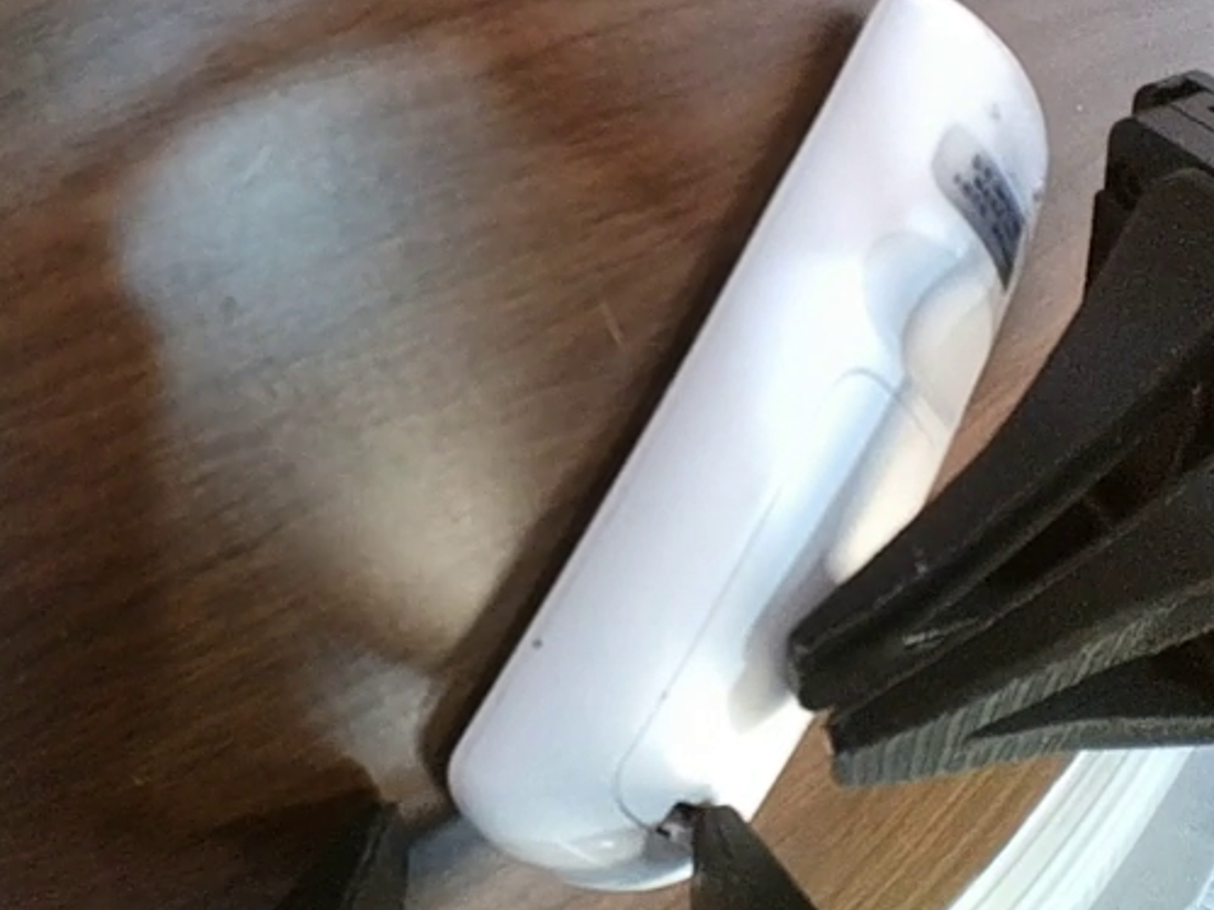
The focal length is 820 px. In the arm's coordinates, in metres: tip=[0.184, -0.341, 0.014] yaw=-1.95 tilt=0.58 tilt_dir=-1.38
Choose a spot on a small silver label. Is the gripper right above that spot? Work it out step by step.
Small silver label: at (971, 176)
Where the gripper would land: (545, 844)
Error right in the image ≈ 0.061 m
Error up in the image ≈ 0.086 m
Image right, in the arm's axes = (cos(yaw), sin(yaw)) = (cos(-1.95), sin(-1.95)) = (-0.370, -0.929)
Image up, in the arm's axes = (-sin(yaw), cos(yaw)) = (0.929, -0.370)
Move = error right × image right + error up × image up = 0.061 × (-0.370, -0.929) + 0.086 × (0.929, -0.370) = (0.057, -0.088) m
New position = tip + move = (0.184, -0.341) + (0.057, -0.088) = (0.241, -0.429) m
Length of the move = √(0.057² + (-0.088)²) = 0.105 m
Lined up (within 0.02 m)? 0.105 ≥ 0.02, so no
